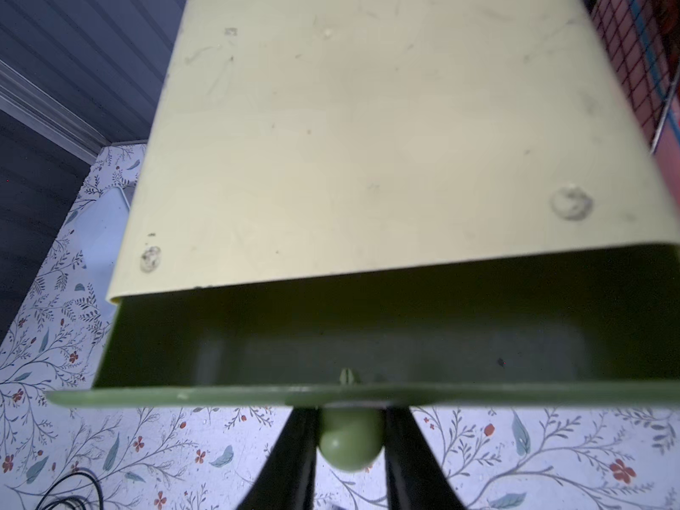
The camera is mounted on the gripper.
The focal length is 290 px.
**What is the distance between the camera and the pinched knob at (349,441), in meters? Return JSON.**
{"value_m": 0.083}

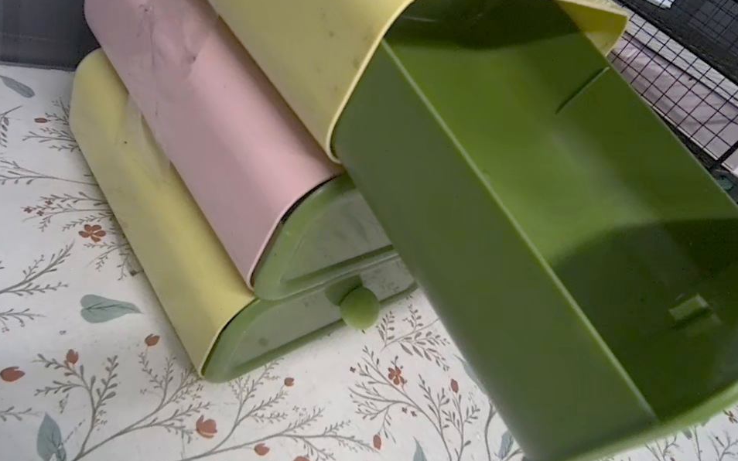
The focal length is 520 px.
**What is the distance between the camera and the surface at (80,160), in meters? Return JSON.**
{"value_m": 0.336}

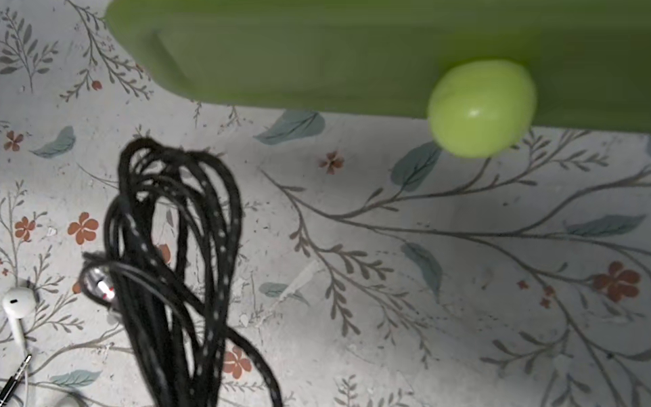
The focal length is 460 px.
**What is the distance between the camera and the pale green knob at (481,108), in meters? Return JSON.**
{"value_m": 0.129}

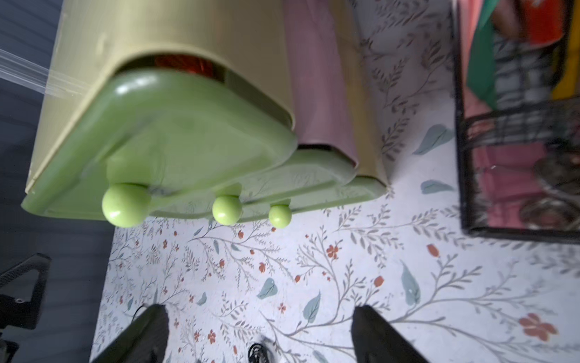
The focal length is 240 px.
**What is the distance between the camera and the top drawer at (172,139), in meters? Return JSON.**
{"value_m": 0.077}

